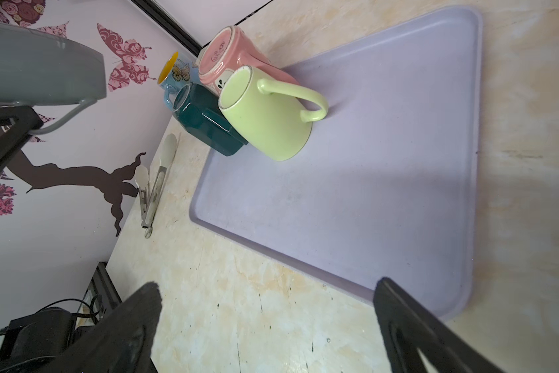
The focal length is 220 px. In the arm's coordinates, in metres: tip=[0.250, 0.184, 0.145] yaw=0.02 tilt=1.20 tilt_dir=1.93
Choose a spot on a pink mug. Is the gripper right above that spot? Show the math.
Pink mug: pixel (232, 52)
Spot straight below the gripper: (376, 312)
Error right in the image ≈ -0.066 m
Error up in the image ≈ 0.257 m
Image right, in the arm's axes = (cos(yaw), sin(yaw)) = (cos(0.02), sin(0.02)) = (1.000, 0.020)
Image up, in the arm's axes = (-sin(yaw), cos(yaw)) = (-0.020, 1.000)
Move = error right * image right + error up * image up = -0.066 * (1.000, 0.020) + 0.257 * (-0.020, 1.000) = (-0.071, 0.256) m
New position = tip + move = (0.250, 0.184) + (-0.071, 0.256) = (0.179, 0.440) m
Distance to move = sqrt((-0.071)^2 + 0.256^2) = 0.266 m
Lined up (within 0.02 m)? 0.266 >= 0.02, so no
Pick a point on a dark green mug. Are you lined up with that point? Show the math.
Dark green mug: pixel (197, 114)
Spot straight below the gripper: (376, 312)
Error right in the image ≈ -0.160 m
Error up in the image ≈ 0.235 m
Image right, in the arm's axes = (cos(yaw), sin(yaw)) = (cos(0.02), sin(0.02)) = (1.000, 0.020)
Image up, in the arm's axes = (-sin(yaw), cos(yaw)) = (-0.020, 1.000)
Move = error right * image right + error up * image up = -0.160 * (1.000, 0.020) + 0.235 * (-0.020, 1.000) = (-0.165, 0.232) m
New position = tip + move = (0.250, 0.184) + (-0.165, 0.232) = (0.085, 0.416) m
Distance to move = sqrt((-0.165)^2 + 0.232^2) = 0.285 m
Lined up (within 0.02 m)? 0.285 >= 0.02, so no
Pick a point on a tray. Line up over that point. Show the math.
Tray: pixel (358, 212)
Spot straight below the gripper: (376, 312)
Error right in the image ≈ 0.006 m, after correcting for the viewing angle (in raw pixels, the point is left of the landing spot)
Error up in the image ≈ 0.078 m
Image right, in the arm's axes = (cos(yaw), sin(yaw)) = (cos(0.02), sin(0.02)) = (1.000, 0.020)
Image up, in the arm's axes = (-sin(yaw), cos(yaw)) = (-0.020, 1.000)
Move = error right * image right + error up * image up = 0.006 * (1.000, 0.020) + 0.078 * (-0.020, 1.000) = (0.004, 0.078) m
New position = tip + move = (0.250, 0.184) + (0.004, 0.078) = (0.254, 0.262) m
Distance to move = sqrt(0.004^2 + 0.078^2) = 0.078 m
Lined up before moving (within 0.02 m)? 0.078 >= 0.02, so no
